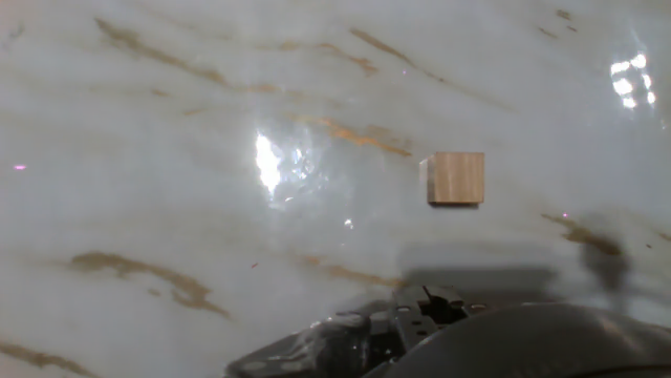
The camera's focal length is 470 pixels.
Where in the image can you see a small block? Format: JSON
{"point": [456, 177]}
